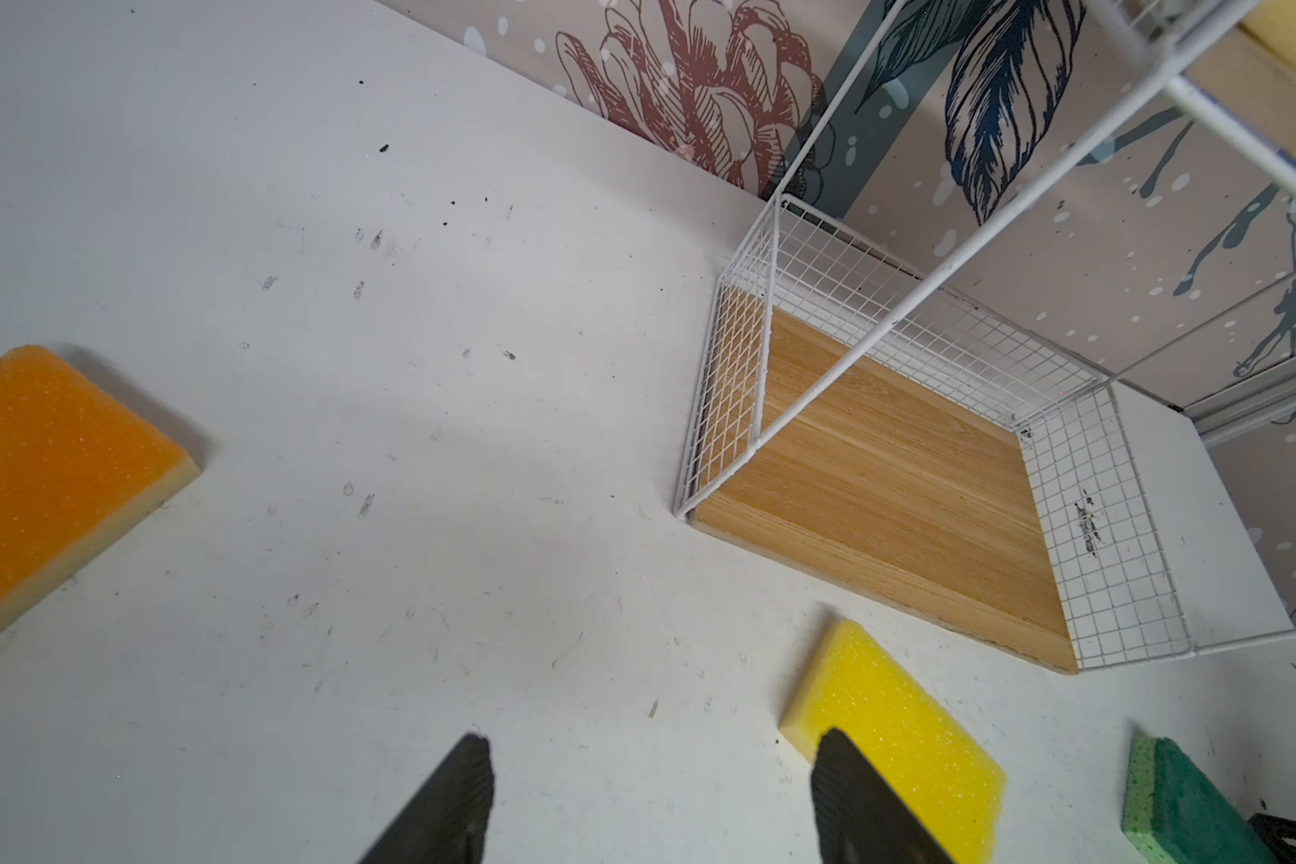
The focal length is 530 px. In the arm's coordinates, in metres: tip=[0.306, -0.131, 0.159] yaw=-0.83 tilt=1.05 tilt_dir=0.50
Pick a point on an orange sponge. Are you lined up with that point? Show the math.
Orange sponge: pixel (39, 470)
Spot straight below the gripper: (500, 776)
Offset right in the image ≈ -0.174 m
Offset up in the image ≈ 0.087 m
Image right, in the arm's axes = (cos(yaw), sin(yaw)) = (cos(-0.83), sin(-0.83)) = (0.675, -0.738)
Image up, in the arm's axes = (-sin(yaw), cos(yaw)) = (0.738, 0.675)
Move = offset right × image right + offset up × image up = -0.174 × (0.675, -0.738) + 0.087 × (0.738, 0.675) = (-0.053, 0.187) m
Goal = tip + move = (0.306, -0.131) + (-0.053, 0.187) = (0.253, 0.056) m
Distance to move = √((-0.053)² + 0.187²) = 0.194 m
Lined up (within 0.02 m)? 0.194 ≥ 0.02, so no
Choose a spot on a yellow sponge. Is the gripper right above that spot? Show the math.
Yellow sponge: pixel (863, 696)
Spot straight below the gripper: (500, 776)
Offset right in the image ≈ 0.177 m
Offset up in the image ≈ 0.033 m
Image right, in the arm's axes = (cos(yaw), sin(yaw)) = (cos(-0.83), sin(-0.83)) = (0.675, -0.738)
Image up, in the arm's axes = (-sin(yaw), cos(yaw)) = (0.738, 0.675)
Move = offset right × image right + offset up × image up = 0.177 × (0.675, -0.738) + 0.033 × (0.738, 0.675) = (0.144, -0.108) m
Goal = tip + move = (0.306, -0.131) + (0.144, -0.108) = (0.450, -0.239) m
Distance to move = √(0.144² + (-0.108)²) = 0.180 m
Lined up (within 0.02 m)? 0.180 ≥ 0.02, so no
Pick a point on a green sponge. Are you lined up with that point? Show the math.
Green sponge: pixel (1189, 832)
Spot straight below the gripper: (500, 776)
Offset right in the image ≈ 0.408 m
Offset up in the image ≈ -0.029 m
Image right, in the arm's axes = (cos(yaw), sin(yaw)) = (cos(-0.83), sin(-0.83)) = (0.675, -0.738)
Image up, in the arm's axes = (-sin(yaw), cos(yaw)) = (0.738, 0.675)
Move = offset right × image right + offset up × image up = 0.408 × (0.675, -0.738) + (-0.029) × (0.738, 0.675) = (0.254, -0.321) m
Goal = tip + move = (0.306, -0.131) + (0.254, -0.321) = (0.560, -0.452) m
Distance to move = √(0.254² + (-0.321)²) = 0.409 m
Lined up (within 0.02 m)? 0.409 ≥ 0.02, so no
